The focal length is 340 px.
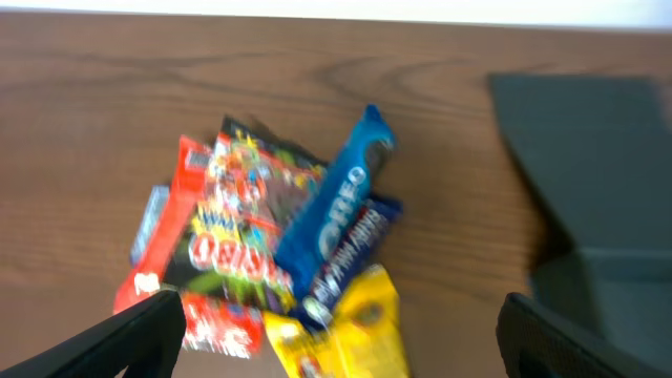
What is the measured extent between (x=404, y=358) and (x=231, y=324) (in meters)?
0.143

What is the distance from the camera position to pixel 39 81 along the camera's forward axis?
0.408 meters

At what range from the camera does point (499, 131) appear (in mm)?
383

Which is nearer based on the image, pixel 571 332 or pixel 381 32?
pixel 571 332

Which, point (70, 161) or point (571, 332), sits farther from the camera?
point (70, 161)

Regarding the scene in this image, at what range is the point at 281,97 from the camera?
401mm

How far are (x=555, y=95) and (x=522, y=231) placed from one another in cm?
18.7

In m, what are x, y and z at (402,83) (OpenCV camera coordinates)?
(0.077, -0.128, 0.412)

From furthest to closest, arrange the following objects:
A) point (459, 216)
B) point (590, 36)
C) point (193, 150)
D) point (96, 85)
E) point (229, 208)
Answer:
1. point (590, 36)
2. point (96, 85)
3. point (459, 216)
4. point (193, 150)
5. point (229, 208)

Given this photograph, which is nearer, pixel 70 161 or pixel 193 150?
pixel 193 150

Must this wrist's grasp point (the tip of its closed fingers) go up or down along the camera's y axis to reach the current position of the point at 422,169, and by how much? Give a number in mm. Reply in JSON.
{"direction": "up", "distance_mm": 55}

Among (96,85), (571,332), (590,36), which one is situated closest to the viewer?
(571,332)

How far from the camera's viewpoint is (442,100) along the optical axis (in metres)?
0.401

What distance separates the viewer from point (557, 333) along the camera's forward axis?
0.071 metres

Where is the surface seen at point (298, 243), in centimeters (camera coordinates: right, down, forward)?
(-3.3, 4.4, 27.9)

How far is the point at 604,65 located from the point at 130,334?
1.813 ft

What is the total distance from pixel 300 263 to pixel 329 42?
0.297 metres

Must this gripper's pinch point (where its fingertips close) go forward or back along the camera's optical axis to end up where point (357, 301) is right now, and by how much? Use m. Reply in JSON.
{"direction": "forward", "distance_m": 0.193}

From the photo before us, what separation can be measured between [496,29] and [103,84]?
0.504m

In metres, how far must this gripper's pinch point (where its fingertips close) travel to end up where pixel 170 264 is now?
0.205

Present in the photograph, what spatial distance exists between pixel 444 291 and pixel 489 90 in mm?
247

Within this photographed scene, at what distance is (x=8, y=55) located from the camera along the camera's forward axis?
42.6cm

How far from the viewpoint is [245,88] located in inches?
15.97

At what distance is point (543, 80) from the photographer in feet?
1.360

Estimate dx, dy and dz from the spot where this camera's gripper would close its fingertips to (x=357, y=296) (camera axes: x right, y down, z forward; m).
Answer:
(0.017, 0.058, 0.196)

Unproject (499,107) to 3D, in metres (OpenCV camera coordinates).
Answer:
(0.187, -0.096, 0.396)

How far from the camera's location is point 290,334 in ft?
0.927
